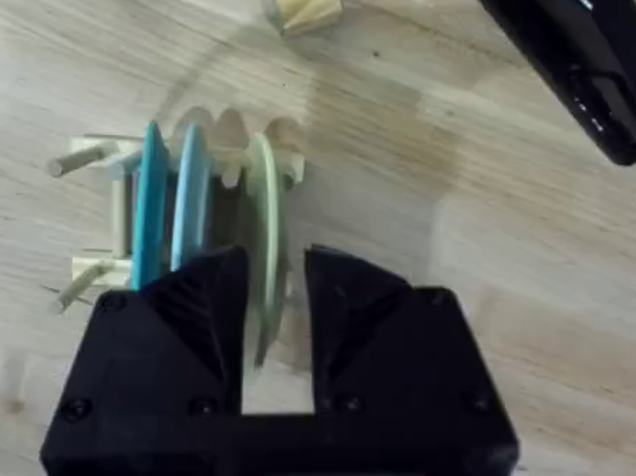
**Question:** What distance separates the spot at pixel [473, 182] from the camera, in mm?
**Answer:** Approx. 310 mm.

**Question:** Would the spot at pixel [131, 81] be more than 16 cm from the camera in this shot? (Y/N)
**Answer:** Y.

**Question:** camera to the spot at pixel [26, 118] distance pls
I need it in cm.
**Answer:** Approx. 27.6 cm.

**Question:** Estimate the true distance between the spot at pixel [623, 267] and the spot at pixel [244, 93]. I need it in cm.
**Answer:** Approx. 25.0 cm.

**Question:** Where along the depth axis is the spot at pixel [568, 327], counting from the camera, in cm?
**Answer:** Approx. 33.9 cm.

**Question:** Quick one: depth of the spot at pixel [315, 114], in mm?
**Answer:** Approx. 292 mm.

